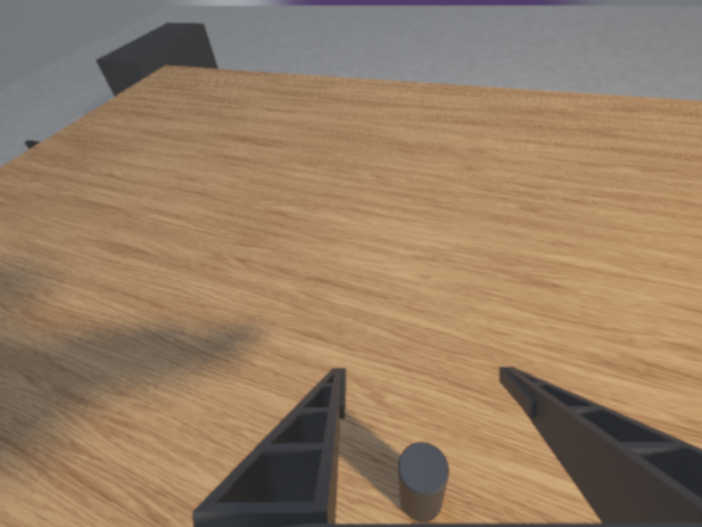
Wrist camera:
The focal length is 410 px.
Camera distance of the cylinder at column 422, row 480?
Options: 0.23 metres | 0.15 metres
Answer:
0.23 metres
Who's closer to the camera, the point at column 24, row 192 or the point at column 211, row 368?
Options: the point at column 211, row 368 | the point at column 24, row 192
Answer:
the point at column 211, row 368
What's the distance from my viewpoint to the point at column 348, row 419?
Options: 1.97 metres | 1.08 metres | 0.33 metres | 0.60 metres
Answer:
0.33 metres
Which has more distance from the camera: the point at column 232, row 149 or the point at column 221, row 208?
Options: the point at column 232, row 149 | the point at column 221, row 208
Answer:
the point at column 232, row 149
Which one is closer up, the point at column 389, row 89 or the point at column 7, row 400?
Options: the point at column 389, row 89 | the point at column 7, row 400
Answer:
the point at column 7, row 400
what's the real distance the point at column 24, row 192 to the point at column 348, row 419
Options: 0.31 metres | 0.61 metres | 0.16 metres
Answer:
0.61 metres
